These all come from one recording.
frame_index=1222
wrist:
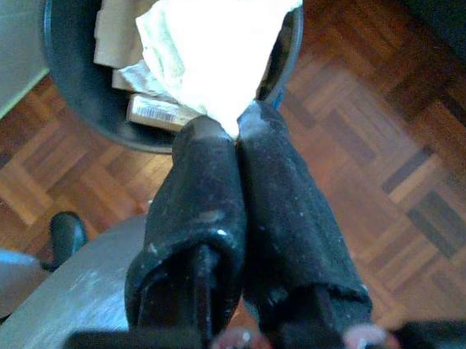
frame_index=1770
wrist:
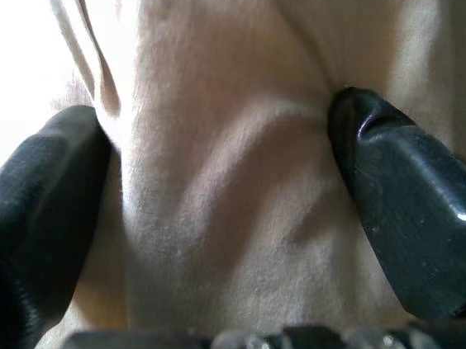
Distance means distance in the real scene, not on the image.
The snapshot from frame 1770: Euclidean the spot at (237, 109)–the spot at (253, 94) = 0.6 centimetres
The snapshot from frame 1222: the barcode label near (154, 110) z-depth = 43.8 centimetres
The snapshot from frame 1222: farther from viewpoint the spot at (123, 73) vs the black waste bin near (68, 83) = the spot at (123, 73)
